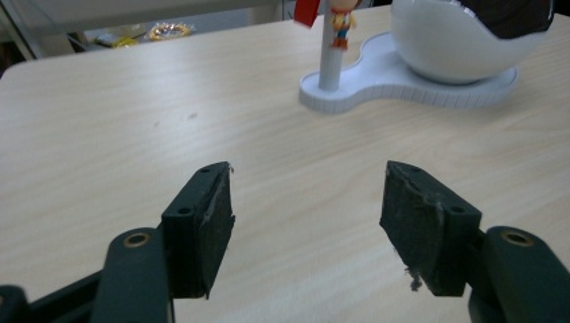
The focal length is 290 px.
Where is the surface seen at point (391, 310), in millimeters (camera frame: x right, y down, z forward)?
(55, 77, 150)

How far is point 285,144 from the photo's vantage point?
244mm

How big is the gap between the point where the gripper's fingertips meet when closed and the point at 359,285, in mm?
82

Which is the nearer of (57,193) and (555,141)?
(57,193)

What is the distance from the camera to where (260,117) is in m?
0.271

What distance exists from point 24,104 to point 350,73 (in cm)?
33.0

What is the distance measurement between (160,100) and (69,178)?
0.114 meters

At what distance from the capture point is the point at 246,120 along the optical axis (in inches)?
10.57

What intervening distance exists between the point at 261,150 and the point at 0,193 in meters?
0.188

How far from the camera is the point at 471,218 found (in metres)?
0.068

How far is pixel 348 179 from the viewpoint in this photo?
0.215m

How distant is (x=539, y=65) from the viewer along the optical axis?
351mm

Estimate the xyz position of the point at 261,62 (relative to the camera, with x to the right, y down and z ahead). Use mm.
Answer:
(-29, -120, 354)

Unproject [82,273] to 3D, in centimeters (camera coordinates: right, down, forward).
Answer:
(-11.4, 6.3, 16.3)

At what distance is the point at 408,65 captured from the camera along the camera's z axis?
1.048 ft

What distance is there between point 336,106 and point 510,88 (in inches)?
7.22

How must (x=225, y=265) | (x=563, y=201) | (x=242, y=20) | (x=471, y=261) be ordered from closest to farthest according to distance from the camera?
(x=471, y=261), (x=225, y=265), (x=563, y=201), (x=242, y=20)

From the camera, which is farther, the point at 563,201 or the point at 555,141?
the point at 555,141

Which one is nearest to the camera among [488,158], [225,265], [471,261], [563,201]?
[471,261]

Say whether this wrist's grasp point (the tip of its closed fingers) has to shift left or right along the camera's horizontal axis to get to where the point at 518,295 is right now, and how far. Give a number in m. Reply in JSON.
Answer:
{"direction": "right", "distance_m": 0.030}

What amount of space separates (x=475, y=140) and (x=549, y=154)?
2.19 inches

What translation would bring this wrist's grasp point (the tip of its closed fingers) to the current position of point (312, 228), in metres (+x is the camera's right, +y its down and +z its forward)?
(0.008, 0.035, 0.072)

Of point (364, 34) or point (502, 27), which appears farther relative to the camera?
point (364, 34)

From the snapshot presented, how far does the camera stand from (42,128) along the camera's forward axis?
0.852 ft

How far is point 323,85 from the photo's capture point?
0.917 ft

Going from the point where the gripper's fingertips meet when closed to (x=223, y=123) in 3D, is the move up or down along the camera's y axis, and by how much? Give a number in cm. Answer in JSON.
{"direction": "up", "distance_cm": 4.2}

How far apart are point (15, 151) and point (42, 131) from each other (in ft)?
0.091
